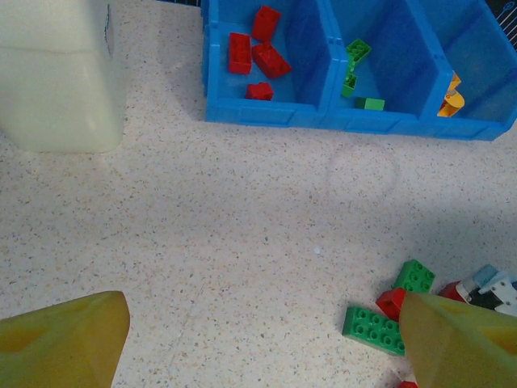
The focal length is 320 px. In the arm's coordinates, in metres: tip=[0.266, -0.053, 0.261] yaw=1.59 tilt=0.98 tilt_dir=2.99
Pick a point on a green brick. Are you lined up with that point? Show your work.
Green brick: at (365, 326)
Going straight down, the gripper lands at: (201, 343)
Gap right in the picture: about 0.169 m
Gap up in the picture: about 0.019 m
Picture right, in the arm's axes = (cos(yaw), sin(yaw)) = (cos(1.59), sin(1.59)) = (-0.019, 1.000)
Picture up, in the arm's axes = (-sin(yaw), cos(yaw)) = (-1.000, -0.019)
Move = gap right * picture right + gap up * picture up = 0.169 * (-0.019, 1.000) + 0.019 * (-1.000, -0.019) = (-0.022, 0.169) m
Target = tip + move = (0.266, -0.053) + (-0.022, 0.169) = (0.244, 0.116) m
Distance to move = sqrt((-0.022)^2 + 0.169^2) = 0.170 m
Lined up (within 0.02 m)? 0.170 >= 0.02, so no
